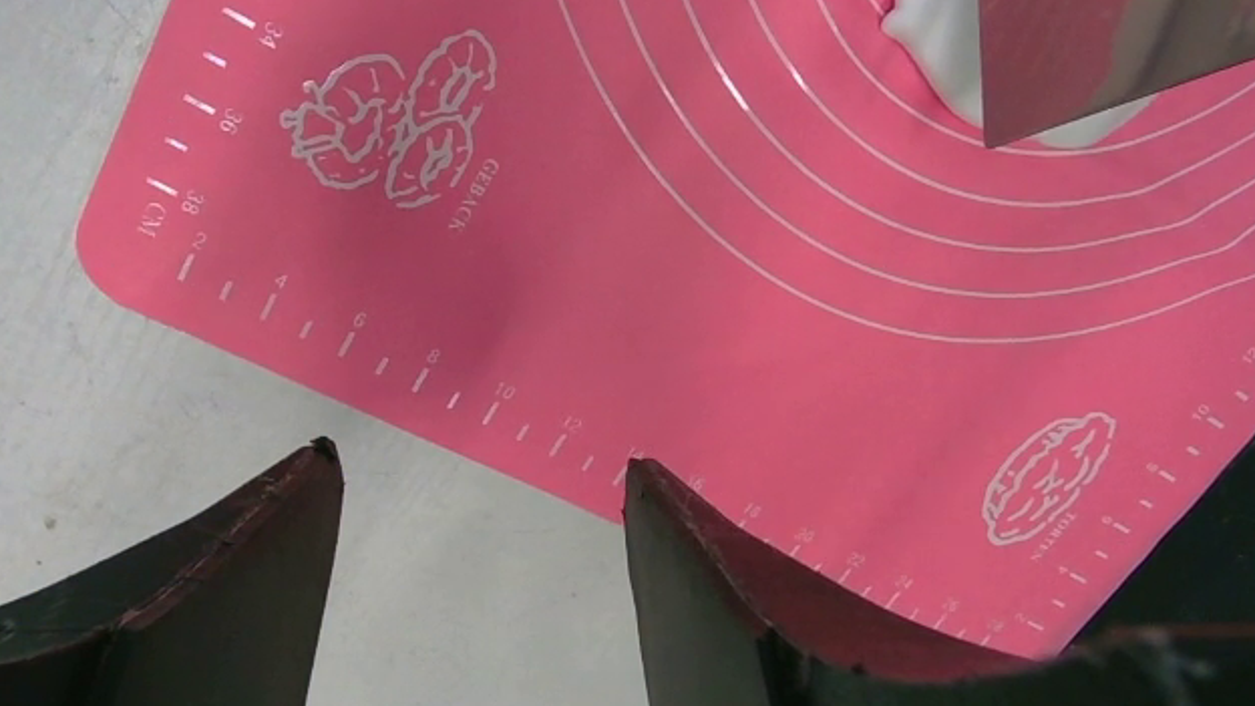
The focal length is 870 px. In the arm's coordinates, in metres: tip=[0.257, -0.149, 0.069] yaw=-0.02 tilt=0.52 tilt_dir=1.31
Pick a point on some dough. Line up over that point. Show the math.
Dough: at (930, 23)
Going straight down, the gripper lands at: (454, 351)
Error right in the image ≈ 0.105 m
Error up in the image ≈ 0.073 m
Image right, in the arm's axes = (cos(yaw), sin(yaw)) = (cos(-0.02), sin(-0.02)) = (1.000, -0.020)
Image up, in the arm's axes = (-sin(yaw), cos(yaw)) = (0.020, 1.000)
Move = error right × image right + error up × image up = 0.105 × (1.000, -0.020) + 0.073 × (0.020, 1.000) = (0.106, 0.071) m
Target = tip + move = (0.257, -0.149) + (0.106, 0.071) = (0.363, -0.078) m
Distance to move = √(0.106² + 0.071²) = 0.128 m
Already lined up (within 0.02 m)? 0.128 ≥ 0.02, so no
